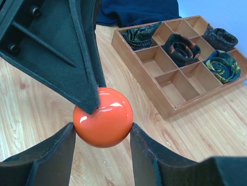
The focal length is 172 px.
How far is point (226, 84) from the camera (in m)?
0.423
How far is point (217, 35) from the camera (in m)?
0.521
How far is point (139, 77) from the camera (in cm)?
42.0
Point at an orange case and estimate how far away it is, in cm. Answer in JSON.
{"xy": [103, 116], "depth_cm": 13.2}
